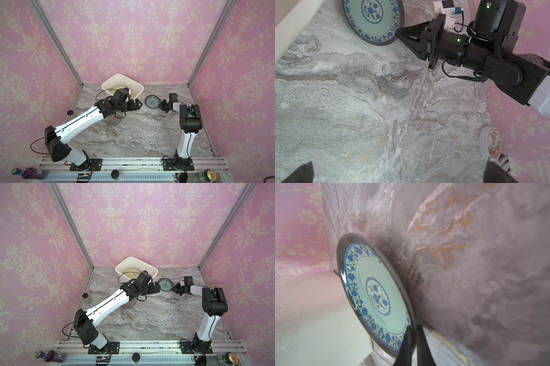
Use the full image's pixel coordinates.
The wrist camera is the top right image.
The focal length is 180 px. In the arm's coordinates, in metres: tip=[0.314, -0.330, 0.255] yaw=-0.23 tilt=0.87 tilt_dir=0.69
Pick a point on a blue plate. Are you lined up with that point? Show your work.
Blue plate: pixel (371, 7)
Spot straight below the gripper: (308, 129)
Error right in the image ≈ 0.103 m
Error up in the image ≈ 0.232 m
Image right, in the arm's axes = (cos(yaw), sin(yaw)) = (cos(-0.23), sin(-0.23)) = (0.974, -0.228)
Image up, in the arm's axes = (-sin(yaw), cos(yaw)) = (0.228, 0.974)
Move = error right × image right + error up × image up = 0.103 × (0.974, -0.228) + 0.232 × (0.228, 0.974) = (0.153, 0.202) m
Goal = tip + move = (0.314, -0.330) + (0.153, 0.202) = (0.467, -0.128) m
Length of the move = √(0.153² + 0.202²) = 0.253 m
Lined up (within 0.02 m)? 0.253 ≥ 0.02, so no
